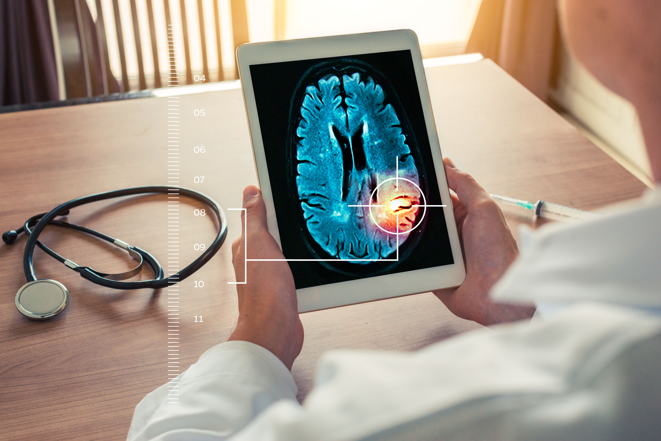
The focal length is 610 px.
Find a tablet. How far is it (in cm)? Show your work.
Position in the image: (351, 166)
Edges: (310, 40), (391, 295)
Size in the image = sqrt((391 - 310)^2 + (295 - 40)^2) = 268 px
Real size ≈ 23.8 cm
Depth = focal length * real size / size in the image = 610 * 23.8 / 268 = 54.2 cm
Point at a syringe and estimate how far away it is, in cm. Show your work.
Position in the image: (548, 209)
Edges: (489, 194), (600, 215)
Size in the image = sqrt((600 - 489)^2 + (215 - 194)^2) = 113 px
Real size ≈ 11.4 cm
Depth = focal length * real size / size in the image = 610 * 11.4 / 113 = 61.5 cm
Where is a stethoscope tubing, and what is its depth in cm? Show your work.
Position in the image: (146, 254)
Edges: (25, 245), (225, 235)
Size in the image = sqrt((225 - 25)^2 + (245 - 235)^2) = 200 px
Real size ≈ 18.4 cm
Depth = focal length * real size / size in the image = 610 * 18.4 / 200 = 56.1 cm
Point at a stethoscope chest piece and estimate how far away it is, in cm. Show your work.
Position in the image: (41, 299)
Edges: (16, 302), (68, 295)
Size in the image = sqrt((68 - 16)^2 + (302 - 295)^2) = 52 px
Real size ≈ 4.5 cm
Depth = focal length * real size / size in the image = 610 * 4.5 / 52 = 52.8 cm
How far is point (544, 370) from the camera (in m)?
0.270
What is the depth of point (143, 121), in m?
0.740
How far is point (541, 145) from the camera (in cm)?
71.8
